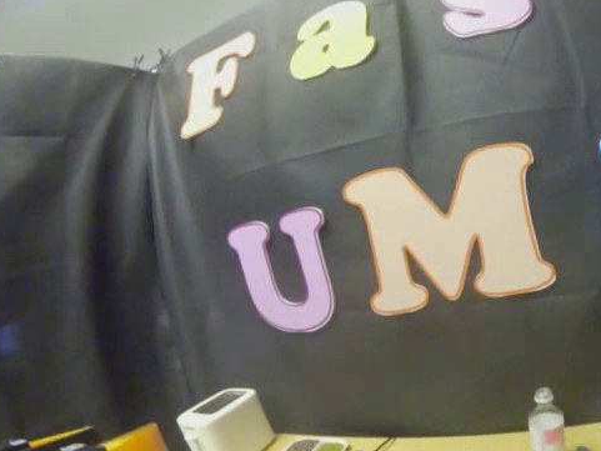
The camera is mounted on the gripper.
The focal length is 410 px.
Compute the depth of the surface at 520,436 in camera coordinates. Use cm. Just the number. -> 61.7
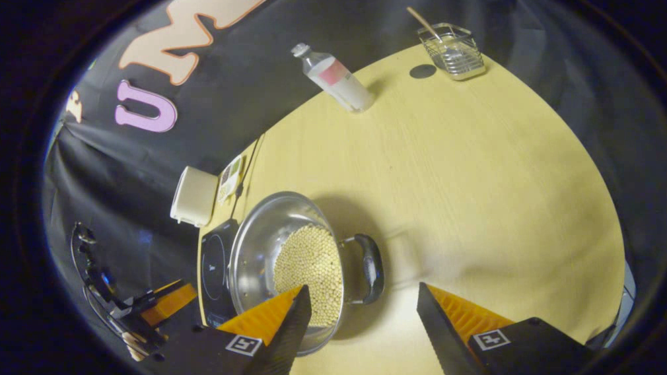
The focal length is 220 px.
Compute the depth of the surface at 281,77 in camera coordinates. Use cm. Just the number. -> 46.5
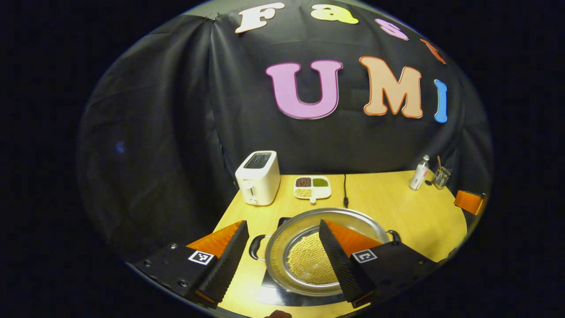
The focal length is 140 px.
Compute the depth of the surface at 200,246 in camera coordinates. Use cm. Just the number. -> 7.6
